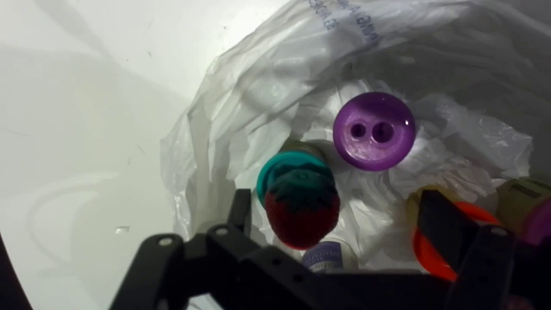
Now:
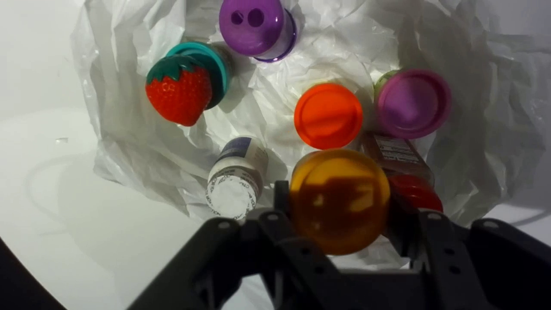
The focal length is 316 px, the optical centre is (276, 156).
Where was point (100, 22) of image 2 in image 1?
[200, 132]
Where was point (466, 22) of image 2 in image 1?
out of view
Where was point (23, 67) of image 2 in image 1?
[94, 153]
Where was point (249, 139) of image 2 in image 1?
[338, 245]
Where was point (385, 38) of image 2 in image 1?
[519, 145]
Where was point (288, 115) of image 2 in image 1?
[385, 220]
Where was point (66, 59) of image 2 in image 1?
[139, 147]
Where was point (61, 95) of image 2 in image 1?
[129, 183]
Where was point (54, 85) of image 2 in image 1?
[123, 172]
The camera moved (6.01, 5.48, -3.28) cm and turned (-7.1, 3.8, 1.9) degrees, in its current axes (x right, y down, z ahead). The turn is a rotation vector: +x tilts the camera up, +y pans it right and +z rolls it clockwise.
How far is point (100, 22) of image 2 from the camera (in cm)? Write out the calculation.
Match in image 1: (200, 132)
Lens distortion: small
Without the rotation = (200, 132) rotated by (7.1, -3.8, -1.9) degrees = (174, 94)
Disparity in x = 174 - 100 = 74 px
Pixels from centre = 174 - 276 = -102 px
Depth = (focal length * move right - pixels from centre * move ahead) / disparity = (316 * 6.01 - (-102) * (-3.28)) / 74 = (1899.16 - 334.56) / 74 = 1564.6 / 74 = 21.1 cm
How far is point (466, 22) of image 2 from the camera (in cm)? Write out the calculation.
Match in image 1: out of view, so can't triangulate
Estimated depth: about 19.7 cm
